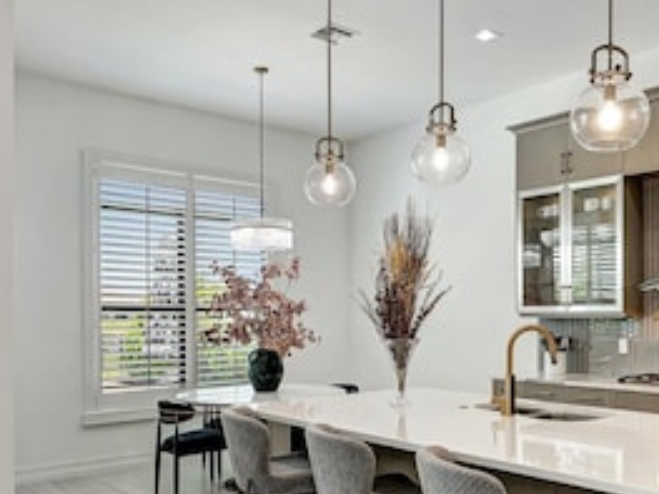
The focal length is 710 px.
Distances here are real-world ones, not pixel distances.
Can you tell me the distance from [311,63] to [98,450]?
3.65m

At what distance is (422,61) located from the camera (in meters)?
5.52

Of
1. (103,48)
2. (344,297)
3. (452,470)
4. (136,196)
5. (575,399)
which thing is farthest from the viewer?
(344,297)

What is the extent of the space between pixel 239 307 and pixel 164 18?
1.95 m

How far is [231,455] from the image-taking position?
3134 millimetres

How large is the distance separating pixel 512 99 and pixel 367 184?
6.70ft

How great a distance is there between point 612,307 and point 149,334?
3.97 m

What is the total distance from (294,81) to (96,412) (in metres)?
3.23

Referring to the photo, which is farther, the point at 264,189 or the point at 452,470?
the point at 264,189

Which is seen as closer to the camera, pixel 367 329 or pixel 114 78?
pixel 114 78

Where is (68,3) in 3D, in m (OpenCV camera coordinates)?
(-1.58, -1.47, 4.81)

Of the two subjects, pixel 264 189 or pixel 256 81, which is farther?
pixel 264 189

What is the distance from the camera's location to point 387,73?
5818mm

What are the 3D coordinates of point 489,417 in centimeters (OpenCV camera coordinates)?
(71, 75, 298)

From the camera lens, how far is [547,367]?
5.32 metres

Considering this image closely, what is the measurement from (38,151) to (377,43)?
292 cm

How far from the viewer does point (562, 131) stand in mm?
5298

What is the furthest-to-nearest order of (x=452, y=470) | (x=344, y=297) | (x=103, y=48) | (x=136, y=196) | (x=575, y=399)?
(x=344, y=297) > (x=136, y=196) > (x=103, y=48) > (x=575, y=399) > (x=452, y=470)

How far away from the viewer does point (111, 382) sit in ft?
20.6

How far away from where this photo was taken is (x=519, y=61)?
5.45 meters

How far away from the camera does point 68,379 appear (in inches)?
240

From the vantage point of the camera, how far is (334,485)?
2.51m

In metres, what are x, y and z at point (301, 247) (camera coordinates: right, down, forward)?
(-0.25, 0.03, 7.52)
